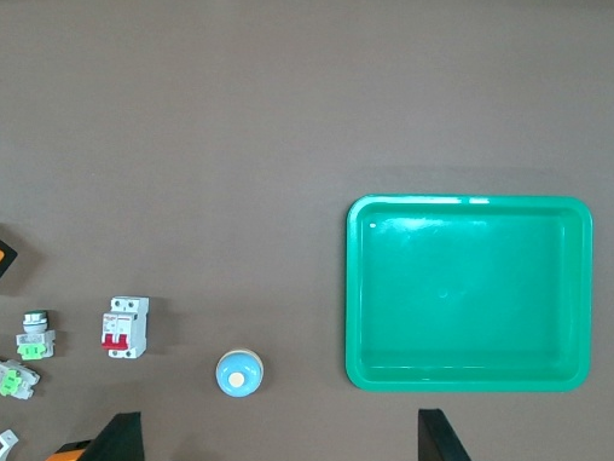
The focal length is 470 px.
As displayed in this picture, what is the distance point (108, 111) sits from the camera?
0.654 metres

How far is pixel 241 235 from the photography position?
2.138 ft

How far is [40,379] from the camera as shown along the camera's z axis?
2.117 feet

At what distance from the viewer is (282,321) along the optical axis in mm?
649

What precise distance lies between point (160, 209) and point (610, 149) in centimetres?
64.0

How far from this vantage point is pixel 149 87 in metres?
0.655

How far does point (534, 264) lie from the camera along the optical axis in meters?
0.653

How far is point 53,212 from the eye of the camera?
65.0cm

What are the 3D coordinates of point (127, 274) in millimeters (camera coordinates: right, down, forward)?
(-250, 61, 650)

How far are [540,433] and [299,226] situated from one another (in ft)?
1.486

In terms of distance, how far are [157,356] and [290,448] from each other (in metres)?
0.227

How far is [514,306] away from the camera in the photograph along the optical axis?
65.1 centimetres

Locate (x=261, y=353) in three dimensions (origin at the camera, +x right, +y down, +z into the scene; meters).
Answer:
(-0.063, 0.173, 0.648)

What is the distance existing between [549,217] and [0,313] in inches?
30.74

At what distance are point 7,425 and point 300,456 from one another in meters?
0.413

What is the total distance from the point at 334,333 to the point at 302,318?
0.159 ft

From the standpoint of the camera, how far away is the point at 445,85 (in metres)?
0.658

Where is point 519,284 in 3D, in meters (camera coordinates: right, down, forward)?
(0.299, 0.077, 0.652)
